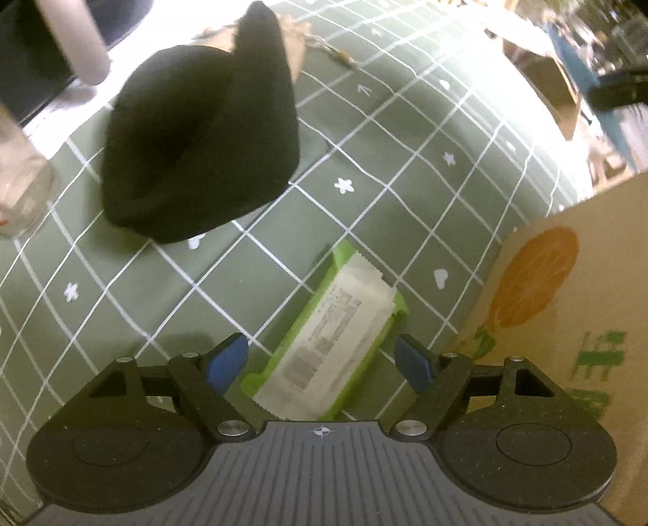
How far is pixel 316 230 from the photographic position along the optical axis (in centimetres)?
20.0

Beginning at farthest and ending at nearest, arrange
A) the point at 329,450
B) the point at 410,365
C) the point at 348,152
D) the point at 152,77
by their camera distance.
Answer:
the point at 348,152, the point at 152,77, the point at 410,365, the point at 329,450

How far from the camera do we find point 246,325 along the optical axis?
0.181 m

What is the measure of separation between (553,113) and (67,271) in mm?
707

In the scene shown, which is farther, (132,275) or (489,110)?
(489,110)

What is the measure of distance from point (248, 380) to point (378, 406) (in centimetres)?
8.8

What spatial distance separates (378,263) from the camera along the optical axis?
204 millimetres

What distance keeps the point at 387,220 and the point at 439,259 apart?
0.163ft

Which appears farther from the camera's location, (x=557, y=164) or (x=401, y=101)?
(x=557, y=164)

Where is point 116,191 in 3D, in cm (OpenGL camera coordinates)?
(-11.3, 4.4, -13.4)

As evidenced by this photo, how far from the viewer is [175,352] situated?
0.553ft

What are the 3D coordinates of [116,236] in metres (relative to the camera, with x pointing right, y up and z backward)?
(-0.143, 0.023, -0.173)

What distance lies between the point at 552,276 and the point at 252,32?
20.2cm

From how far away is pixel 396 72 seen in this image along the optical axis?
0.809 feet

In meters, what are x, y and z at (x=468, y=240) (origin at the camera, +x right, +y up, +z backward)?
(0.120, 0.024, -0.224)

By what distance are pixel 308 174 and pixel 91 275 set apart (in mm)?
172

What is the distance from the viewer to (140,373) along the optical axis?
8.0 cm

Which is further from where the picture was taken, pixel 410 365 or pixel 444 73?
pixel 444 73

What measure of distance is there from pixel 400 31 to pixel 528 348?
358mm

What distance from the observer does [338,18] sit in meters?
0.254

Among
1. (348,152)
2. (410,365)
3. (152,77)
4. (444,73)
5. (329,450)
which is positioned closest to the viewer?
(329,450)

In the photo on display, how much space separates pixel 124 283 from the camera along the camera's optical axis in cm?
16.9

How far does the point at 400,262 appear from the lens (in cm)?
20.8
